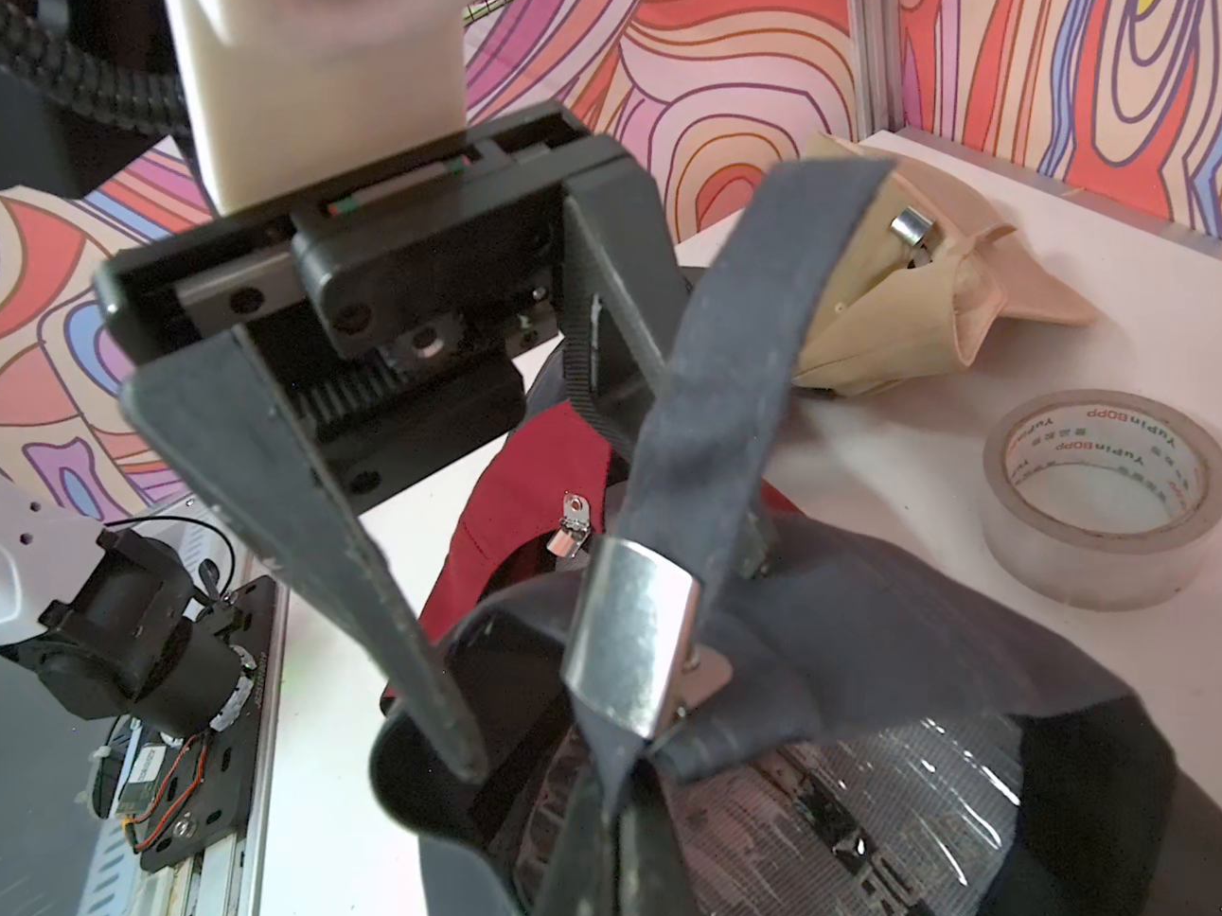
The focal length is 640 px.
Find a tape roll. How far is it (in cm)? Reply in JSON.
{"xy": [1112, 480], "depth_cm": 35.5}
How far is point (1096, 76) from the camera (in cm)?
48.7
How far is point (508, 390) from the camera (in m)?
0.167
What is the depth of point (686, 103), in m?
0.657
